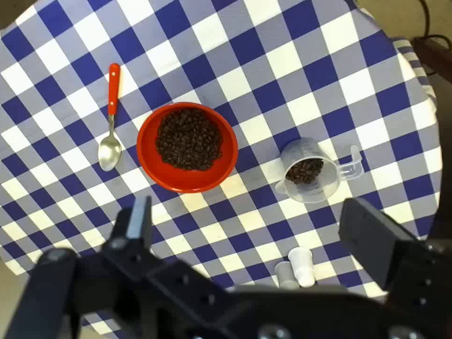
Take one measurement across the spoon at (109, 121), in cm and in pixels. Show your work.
Physical size ≈ 18.7 cm
Edge pixels: (109, 66), (109, 170)
Size in the image = 170 - 66 = 104 px
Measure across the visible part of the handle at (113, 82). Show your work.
Physical size ≈ 8.8 cm
Edge pixels: (113, 115), (114, 63)
Size in the image = √((114 - 113)² + (115 - 63)²) = 52 px
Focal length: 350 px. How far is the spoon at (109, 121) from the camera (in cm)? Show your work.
Depth = focal length · physical size / size in the image = 350 · 18.7 / 104 = 62.9 cm
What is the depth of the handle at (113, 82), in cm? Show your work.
Depth = focal length · physical size / size in the image = 350 · 8.8 / 52 = 59.2 cm
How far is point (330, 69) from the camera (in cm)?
52.8
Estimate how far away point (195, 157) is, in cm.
61.0
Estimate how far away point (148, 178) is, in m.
0.67
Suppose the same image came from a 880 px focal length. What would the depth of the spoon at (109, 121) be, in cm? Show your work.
Depth = focal length · physical size / size in the image = 880 · 18.7 / 104 = 158.2 cm
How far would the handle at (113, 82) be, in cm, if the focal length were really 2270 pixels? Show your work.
Depth = focal length · physical size / size in the image = 2270 · 8.8 / 52 = 384.2 cm
